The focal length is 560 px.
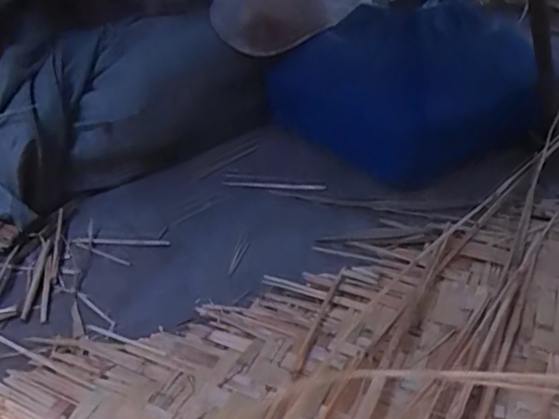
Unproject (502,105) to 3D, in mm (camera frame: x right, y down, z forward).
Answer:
(372, -174, 927)

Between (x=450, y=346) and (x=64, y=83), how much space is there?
0.676 metres

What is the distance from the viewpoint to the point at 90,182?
40.87 inches

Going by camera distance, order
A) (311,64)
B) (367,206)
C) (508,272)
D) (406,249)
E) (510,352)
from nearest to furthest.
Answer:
(510,352) < (508,272) < (406,249) < (367,206) < (311,64)

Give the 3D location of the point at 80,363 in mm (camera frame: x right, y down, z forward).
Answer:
(-232, 180, 659)

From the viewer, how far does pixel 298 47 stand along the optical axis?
3.399ft

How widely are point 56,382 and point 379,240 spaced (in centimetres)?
45.3

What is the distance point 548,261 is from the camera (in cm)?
69.9

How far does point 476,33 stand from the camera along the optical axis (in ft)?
3.147

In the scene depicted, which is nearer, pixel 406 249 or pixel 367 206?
pixel 406 249

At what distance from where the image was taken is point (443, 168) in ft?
2.910

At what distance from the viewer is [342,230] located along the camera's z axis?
0.820 m

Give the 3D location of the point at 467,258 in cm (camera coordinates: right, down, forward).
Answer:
(24.6, 6.4, 73.2)

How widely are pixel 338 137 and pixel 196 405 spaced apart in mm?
572

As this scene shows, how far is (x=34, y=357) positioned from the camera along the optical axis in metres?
0.689

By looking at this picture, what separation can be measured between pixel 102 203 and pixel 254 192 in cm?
26.9

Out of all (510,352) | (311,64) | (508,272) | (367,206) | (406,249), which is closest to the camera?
(510,352)

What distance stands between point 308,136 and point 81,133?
400 mm

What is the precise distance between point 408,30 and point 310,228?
1.361 ft

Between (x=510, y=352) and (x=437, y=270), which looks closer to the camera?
(x=510, y=352)

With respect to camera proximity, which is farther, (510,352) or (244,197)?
(244,197)

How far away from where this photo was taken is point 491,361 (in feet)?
1.908

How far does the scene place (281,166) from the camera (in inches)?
39.74
